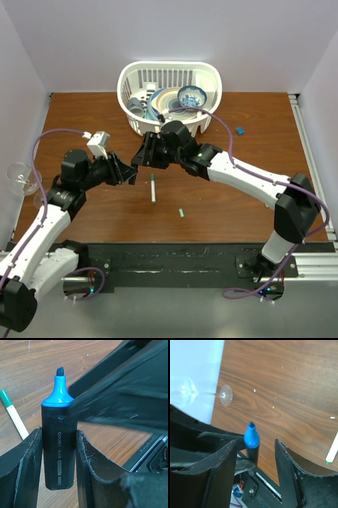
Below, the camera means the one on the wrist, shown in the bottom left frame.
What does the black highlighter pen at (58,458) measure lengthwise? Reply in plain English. I'd guess 9.5 cm.
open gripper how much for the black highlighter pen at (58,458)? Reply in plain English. Approximately 2.6 cm.
